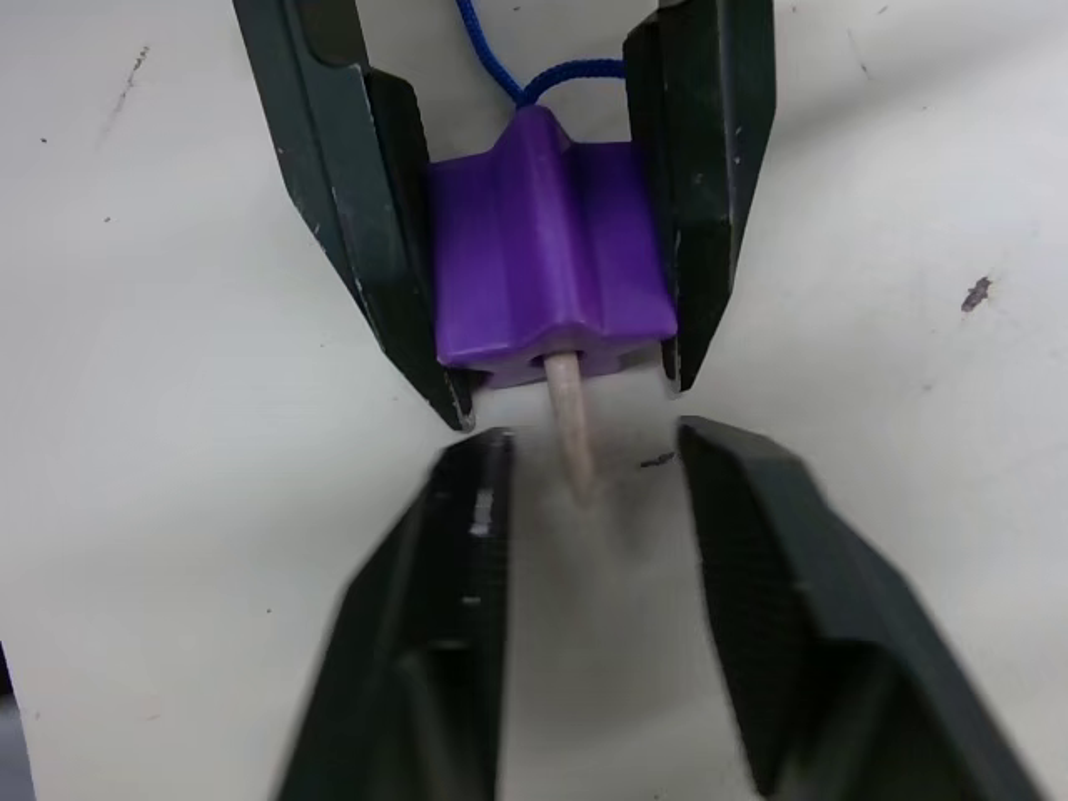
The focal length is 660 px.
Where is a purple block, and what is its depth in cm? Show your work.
Position in the image: (546, 266)
Edges: (528, 107), (558, 351)
Apparent size = sqrt((558 - 528)**2 + (351 - 107)**2) = 246 px
Real size ~ 3.2 cm
Depth = focal length * real size / apparent size = 660 * 3.2 / 246 = 8.6 cm
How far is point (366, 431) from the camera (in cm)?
10.4
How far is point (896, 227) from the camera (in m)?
0.112
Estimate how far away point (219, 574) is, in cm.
9.9
